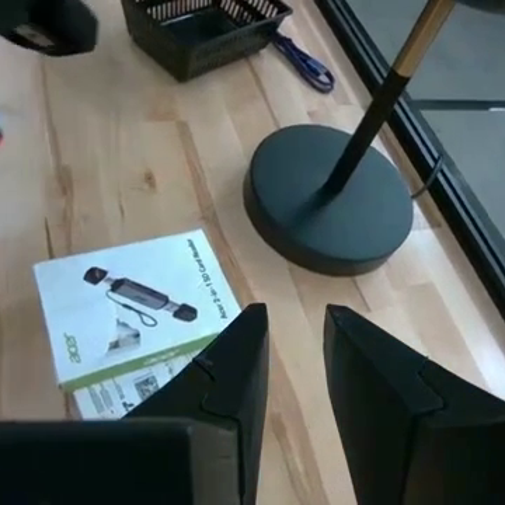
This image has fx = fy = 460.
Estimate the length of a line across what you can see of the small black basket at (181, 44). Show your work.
True size ≈ 14.8 cm
Edges: (133, 40), (271, 40)
Size in the image = 271 − 133 = 138 px
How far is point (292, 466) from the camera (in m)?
0.291
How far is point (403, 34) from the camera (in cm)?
247.1
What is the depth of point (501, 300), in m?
0.406
